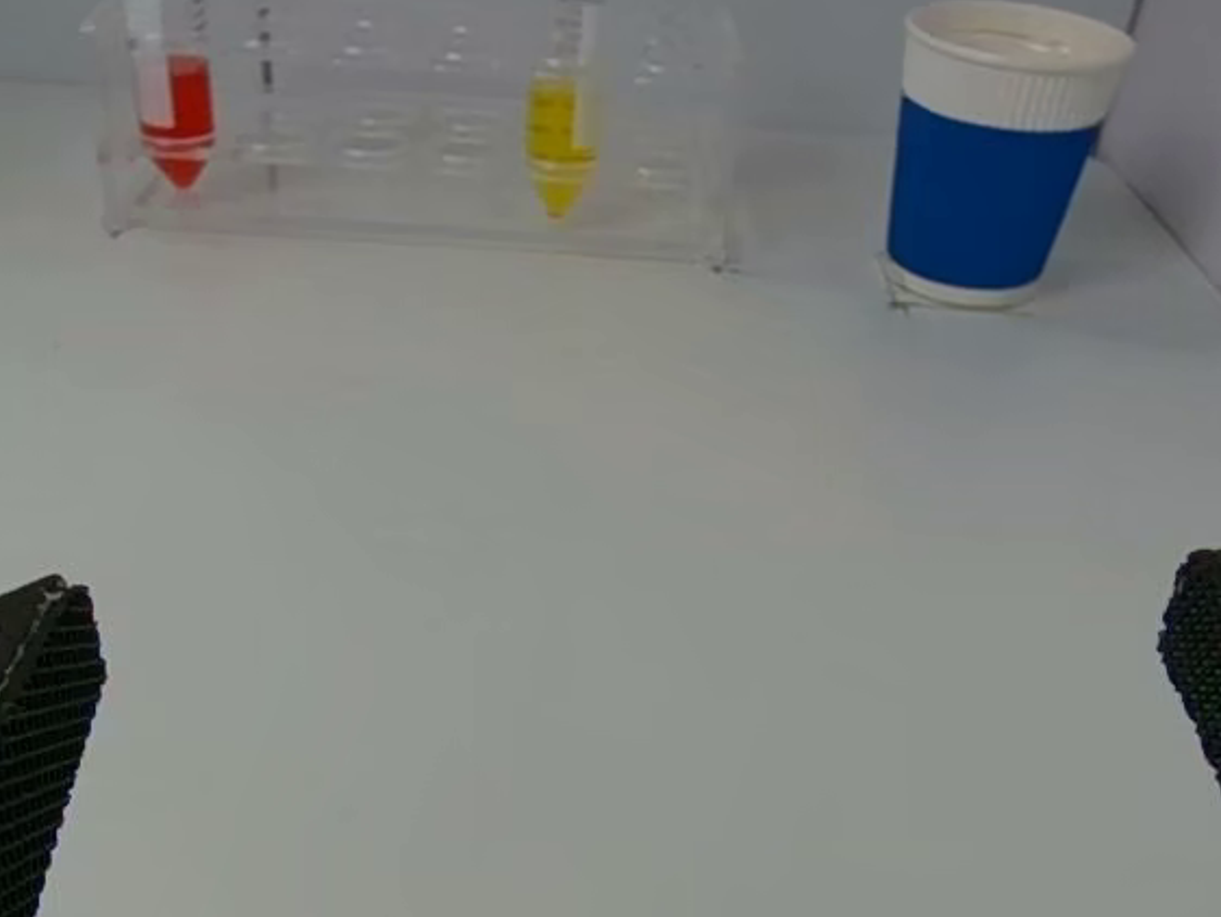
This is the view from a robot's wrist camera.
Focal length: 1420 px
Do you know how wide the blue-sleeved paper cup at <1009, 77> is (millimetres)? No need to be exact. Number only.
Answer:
62
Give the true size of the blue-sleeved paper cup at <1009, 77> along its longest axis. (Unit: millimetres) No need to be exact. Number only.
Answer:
111
